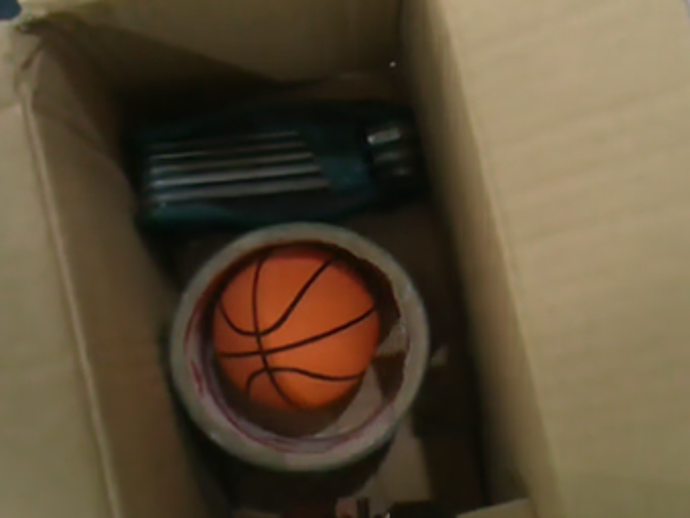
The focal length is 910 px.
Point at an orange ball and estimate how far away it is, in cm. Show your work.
Pixel: (295, 328)
Edge pixels: (214, 328), (378, 328)
Size in pixels = 378 - 214 = 164 px
True size ≈ 5.7 cm
Distance = focal length × true size / size in pixels = 910 × 5.7 / 164 = 31.6 cm
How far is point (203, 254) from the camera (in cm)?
34.8
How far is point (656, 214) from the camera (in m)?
0.217
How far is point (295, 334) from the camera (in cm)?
31.4
